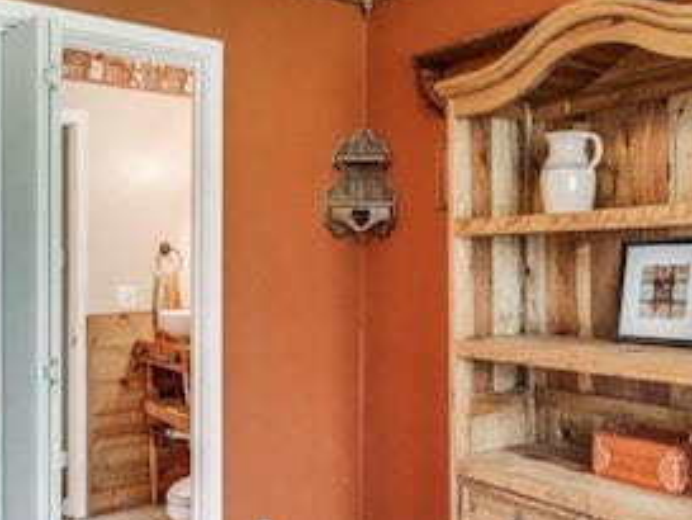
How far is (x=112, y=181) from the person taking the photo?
446 cm

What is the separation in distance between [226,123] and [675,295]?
167 centimetres

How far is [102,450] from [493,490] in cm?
277

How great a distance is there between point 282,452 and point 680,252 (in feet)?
5.53

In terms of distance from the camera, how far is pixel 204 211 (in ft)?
9.57

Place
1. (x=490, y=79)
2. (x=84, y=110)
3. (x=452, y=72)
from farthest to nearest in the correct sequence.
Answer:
(x=84, y=110) → (x=452, y=72) → (x=490, y=79)

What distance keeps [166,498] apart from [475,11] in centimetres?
310

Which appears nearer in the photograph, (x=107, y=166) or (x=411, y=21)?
(x=411, y=21)

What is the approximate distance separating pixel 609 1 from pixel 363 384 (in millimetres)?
1883

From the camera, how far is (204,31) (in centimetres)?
289

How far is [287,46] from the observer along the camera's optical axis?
311cm

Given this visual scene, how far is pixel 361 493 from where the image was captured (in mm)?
3317

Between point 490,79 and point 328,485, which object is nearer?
point 490,79

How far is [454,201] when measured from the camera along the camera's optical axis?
7.83 ft

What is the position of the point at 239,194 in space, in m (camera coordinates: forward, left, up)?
(2.98, 0.41, 0.25)

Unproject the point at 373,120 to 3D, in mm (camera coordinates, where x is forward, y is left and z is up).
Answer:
(3289, -112, 578)

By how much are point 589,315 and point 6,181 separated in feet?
5.99

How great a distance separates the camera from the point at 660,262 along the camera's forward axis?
218 centimetres

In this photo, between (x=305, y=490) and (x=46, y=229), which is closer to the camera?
(x=46, y=229)

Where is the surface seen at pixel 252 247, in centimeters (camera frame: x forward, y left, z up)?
(302, 36, 5)

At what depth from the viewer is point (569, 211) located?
2.18 metres

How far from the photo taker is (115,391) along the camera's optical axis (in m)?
4.40

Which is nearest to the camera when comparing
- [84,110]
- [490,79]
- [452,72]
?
[490,79]
